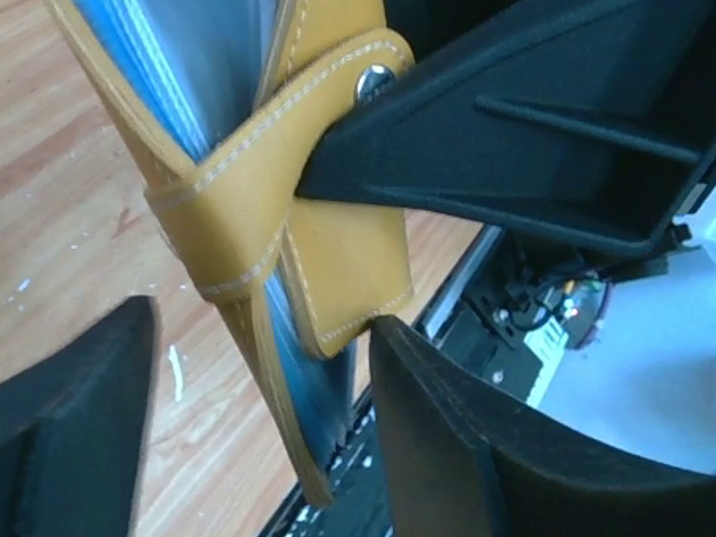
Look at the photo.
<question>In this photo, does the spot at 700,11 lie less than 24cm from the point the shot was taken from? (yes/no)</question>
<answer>Yes.</answer>
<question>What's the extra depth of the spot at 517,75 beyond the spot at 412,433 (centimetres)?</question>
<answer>2.1cm.</answer>
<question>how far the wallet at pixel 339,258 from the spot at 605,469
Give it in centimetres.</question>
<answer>7.5cm.</answer>
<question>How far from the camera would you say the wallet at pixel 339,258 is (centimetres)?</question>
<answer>13.7cm.</answer>
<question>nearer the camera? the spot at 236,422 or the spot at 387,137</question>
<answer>The spot at 387,137.</answer>
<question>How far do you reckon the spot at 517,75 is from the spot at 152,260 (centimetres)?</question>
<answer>33.6cm.</answer>
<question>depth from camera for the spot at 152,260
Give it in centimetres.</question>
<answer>42.4cm.</answer>
